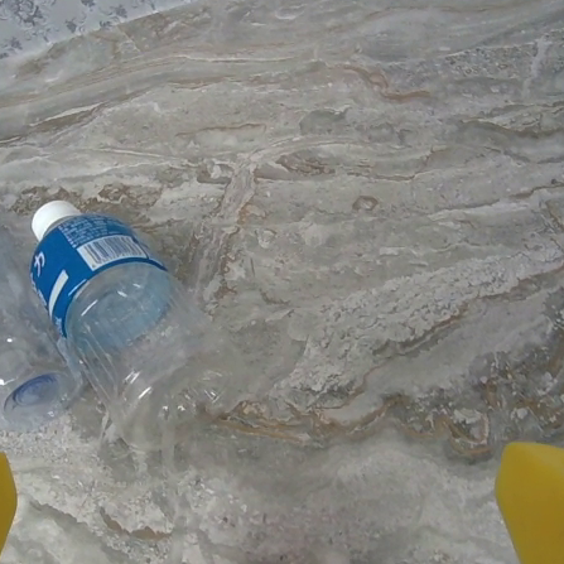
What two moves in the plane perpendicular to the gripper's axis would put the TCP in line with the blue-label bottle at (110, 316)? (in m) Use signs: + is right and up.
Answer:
-0.072, -0.050
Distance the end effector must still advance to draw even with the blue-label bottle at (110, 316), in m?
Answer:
0.151
